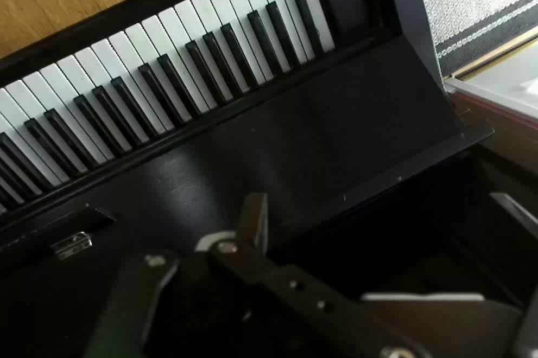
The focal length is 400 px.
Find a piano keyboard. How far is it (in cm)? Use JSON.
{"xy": [64, 121], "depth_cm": 53.8}
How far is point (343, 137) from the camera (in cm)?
50.5
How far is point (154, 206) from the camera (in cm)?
51.8
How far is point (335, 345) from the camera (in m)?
0.073
